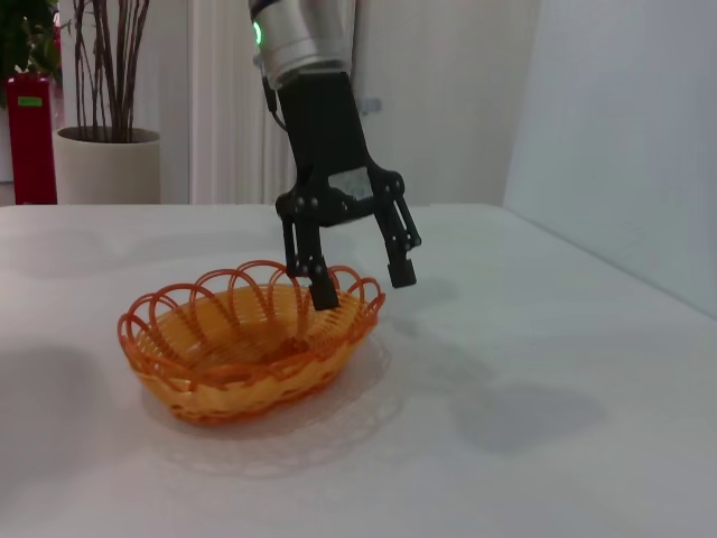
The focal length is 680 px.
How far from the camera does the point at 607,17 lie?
0.757 metres

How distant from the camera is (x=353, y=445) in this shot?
0.395m

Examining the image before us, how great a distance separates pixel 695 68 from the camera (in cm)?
64.8

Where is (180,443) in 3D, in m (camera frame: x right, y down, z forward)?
(-0.104, 0.097, 0.382)

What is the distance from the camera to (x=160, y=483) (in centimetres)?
35.1

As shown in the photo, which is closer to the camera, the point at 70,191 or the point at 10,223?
the point at 10,223

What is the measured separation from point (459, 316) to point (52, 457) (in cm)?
33.4

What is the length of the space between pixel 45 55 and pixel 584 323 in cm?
264.1

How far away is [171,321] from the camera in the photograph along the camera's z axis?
0.460m

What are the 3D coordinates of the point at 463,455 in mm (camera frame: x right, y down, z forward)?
(57, 108, 397)

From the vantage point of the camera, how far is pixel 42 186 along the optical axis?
8.609 ft

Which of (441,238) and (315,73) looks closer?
(315,73)

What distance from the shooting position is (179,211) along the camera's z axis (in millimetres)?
783

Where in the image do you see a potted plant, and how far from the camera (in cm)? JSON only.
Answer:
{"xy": [106, 157], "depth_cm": 204.1}

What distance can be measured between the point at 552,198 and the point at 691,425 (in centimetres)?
44.7

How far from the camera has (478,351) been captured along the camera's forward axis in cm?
52.3

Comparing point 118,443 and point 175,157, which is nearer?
point 118,443

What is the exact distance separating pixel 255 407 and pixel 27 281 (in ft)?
0.924
